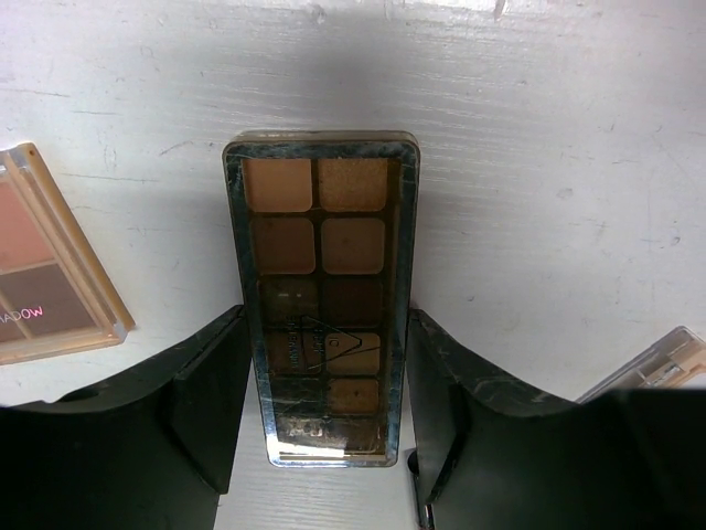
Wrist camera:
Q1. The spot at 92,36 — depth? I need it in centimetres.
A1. 10.9 centimeters

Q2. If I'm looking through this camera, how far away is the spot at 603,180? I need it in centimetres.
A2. 12.4 centimeters

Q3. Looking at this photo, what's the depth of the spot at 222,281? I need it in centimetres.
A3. 14.4 centimeters

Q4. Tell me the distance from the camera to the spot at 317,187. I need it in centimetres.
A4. 12.2 centimeters

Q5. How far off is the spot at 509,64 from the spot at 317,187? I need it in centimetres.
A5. 5.9 centimeters

